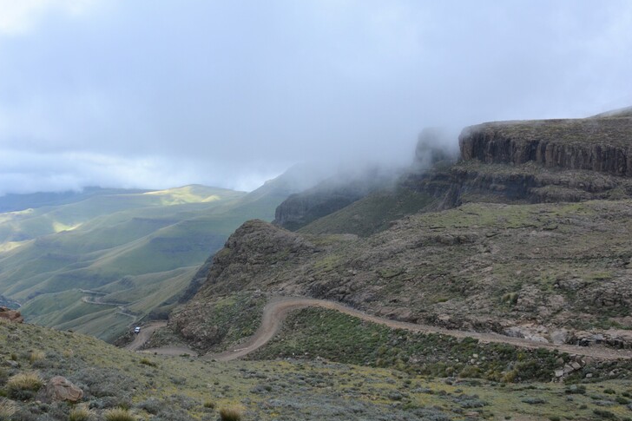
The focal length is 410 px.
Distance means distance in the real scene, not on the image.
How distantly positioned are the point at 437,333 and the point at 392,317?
8045mm

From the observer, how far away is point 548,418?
18798 millimetres

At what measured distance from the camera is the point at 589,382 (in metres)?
24.7

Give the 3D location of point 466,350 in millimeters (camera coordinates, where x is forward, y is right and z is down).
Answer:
(32376, 11676, 10854)

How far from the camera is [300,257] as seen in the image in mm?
75967

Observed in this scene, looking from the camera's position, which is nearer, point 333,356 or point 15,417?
point 15,417

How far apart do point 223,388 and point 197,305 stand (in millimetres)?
47588

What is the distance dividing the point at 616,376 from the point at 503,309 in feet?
39.7

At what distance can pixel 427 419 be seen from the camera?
1899cm

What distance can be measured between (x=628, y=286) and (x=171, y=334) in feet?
177

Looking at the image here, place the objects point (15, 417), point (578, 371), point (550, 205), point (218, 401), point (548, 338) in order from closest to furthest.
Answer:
point (15, 417) → point (218, 401) → point (578, 371) → point (548, 338) → point (550, 205)

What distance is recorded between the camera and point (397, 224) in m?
75.7

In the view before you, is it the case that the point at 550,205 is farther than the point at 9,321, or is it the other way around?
the point at 550,205

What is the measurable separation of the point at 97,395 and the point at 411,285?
129ft

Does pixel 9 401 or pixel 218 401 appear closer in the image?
pixel 9 401

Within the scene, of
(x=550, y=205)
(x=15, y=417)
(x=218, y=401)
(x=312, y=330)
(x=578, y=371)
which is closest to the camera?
(x=15, y=417)

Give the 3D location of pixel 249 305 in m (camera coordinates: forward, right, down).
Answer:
(58.78, -9.39, 13.39)

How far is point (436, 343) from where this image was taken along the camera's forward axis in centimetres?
3494

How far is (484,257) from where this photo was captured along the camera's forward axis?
48993mm

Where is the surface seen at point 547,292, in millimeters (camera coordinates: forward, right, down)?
(36583, 20309, 7182)

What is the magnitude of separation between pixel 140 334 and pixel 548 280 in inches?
2433

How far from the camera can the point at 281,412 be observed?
717 inches

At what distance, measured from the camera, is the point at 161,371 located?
23940 mm
